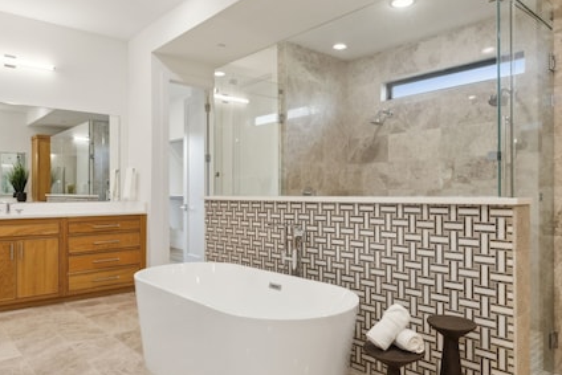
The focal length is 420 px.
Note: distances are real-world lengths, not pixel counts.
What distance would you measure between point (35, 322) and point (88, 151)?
5.97ft

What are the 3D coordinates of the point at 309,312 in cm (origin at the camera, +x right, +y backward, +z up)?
(15, -228, -68)

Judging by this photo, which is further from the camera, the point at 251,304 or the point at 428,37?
the point at 428,37

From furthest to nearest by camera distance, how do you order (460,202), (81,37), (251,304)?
1. (81,37)
2. (251,304)
3. (460,202)

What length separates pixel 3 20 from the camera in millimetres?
3874

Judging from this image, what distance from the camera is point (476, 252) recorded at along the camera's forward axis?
6.38 ft

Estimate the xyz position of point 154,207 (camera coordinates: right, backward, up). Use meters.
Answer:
(-1.33, -4.33, -0.21)

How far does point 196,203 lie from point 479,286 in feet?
12.1

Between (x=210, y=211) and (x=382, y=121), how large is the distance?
1972 mm

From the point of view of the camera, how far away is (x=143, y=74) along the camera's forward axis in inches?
173

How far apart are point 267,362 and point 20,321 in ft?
8.54

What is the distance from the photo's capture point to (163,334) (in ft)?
7.34

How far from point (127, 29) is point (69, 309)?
286cm

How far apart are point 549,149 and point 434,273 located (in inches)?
42.6

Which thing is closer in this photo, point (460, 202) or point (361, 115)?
point (460, 202)

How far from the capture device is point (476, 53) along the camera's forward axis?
3.59m

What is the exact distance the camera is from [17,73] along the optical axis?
3.96 metres

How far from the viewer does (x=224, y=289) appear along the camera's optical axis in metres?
2.83

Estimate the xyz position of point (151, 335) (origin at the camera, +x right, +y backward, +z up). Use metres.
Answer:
(-0.74, -2.35, -0.84)

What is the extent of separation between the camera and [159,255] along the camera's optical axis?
4419 mm

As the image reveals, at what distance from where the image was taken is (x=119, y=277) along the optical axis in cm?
418

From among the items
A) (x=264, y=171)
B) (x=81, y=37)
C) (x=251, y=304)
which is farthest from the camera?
(x=81, y=37)

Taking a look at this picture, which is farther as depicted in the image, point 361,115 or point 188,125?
point 188,125
